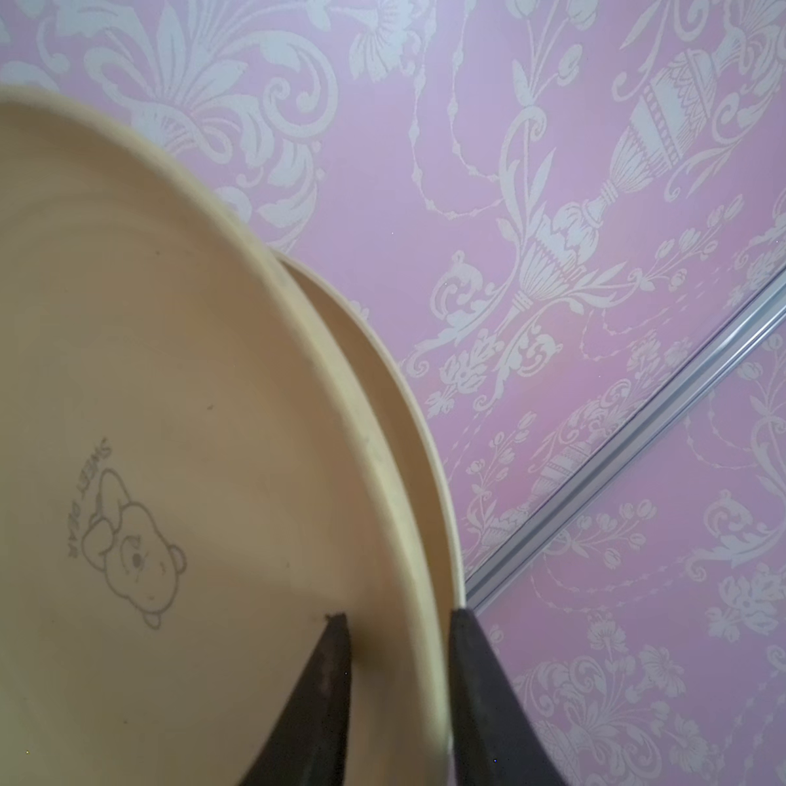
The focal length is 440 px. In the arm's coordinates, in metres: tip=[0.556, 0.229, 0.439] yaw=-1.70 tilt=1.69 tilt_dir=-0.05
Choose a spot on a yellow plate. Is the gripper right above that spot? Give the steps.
Yellow plate: at (122, 492)
Where the gripper would land: (391, 638)
Gap right in the picture ≈ -0.070 m
Gap up in the picture ≈ 0.039 m
Picture right, in the arm's axes = (cos(yaw), sin(yaw)) = (cos(-1.70), sin(-1.70)) = (-0.129, -0.992)
Picture up, in the arm's axes = (-sin(yaw), cos(yaw)) = (0.992, -0.129)
Move = gap right * picture right + gap up * picture up = -0.070 * (-0.129, -0.992) + 0.039 * (0.992, -0.129) = (0.048, 0.064) m
Target = tip + move = (0.556, 0.229) + (0.048, 0.064) = (0.604, 0.293) m
Distance to move = sqrt(0.048^2 + 0.064^2) = 0.080 m
Lined up (within 0.02 m)? 0.080 >= 0.02, so no
